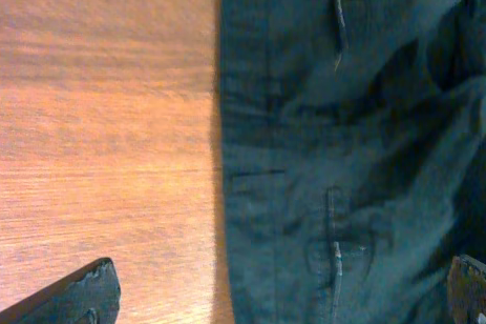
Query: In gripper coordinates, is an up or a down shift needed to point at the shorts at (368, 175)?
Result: Move down.
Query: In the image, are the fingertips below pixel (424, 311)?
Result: No.
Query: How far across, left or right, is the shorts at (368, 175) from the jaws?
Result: 8.2 cm to the right, more or less.
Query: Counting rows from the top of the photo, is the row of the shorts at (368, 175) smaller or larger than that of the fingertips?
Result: The row number is smaller for the shorts at (368, 175).
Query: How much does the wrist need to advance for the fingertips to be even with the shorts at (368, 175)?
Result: Close to 22.2 cm.
